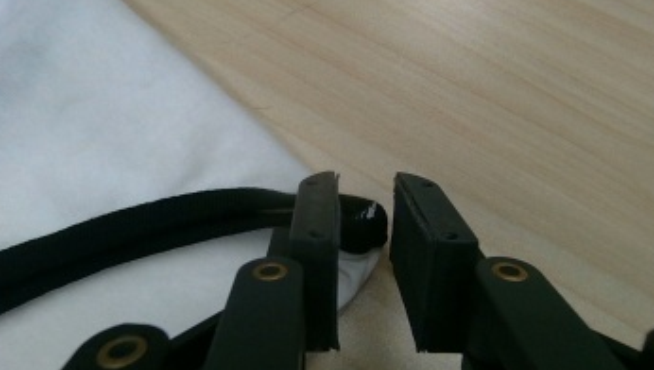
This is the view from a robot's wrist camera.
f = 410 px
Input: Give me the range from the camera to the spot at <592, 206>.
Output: About 5.1 in.
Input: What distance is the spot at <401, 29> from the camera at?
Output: About 5.9 in.
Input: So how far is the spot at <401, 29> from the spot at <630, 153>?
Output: About 3.5 in.
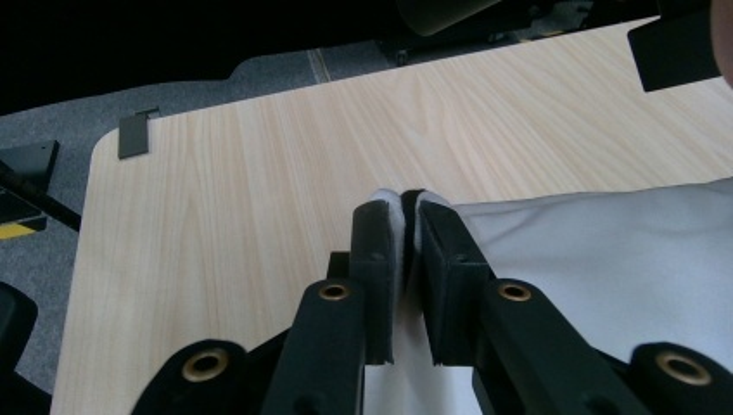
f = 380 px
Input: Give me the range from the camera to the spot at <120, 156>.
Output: About 10.5 in.
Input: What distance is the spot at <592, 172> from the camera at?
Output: About 10.1 in.
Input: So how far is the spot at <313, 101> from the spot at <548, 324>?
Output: About 10.6 in.
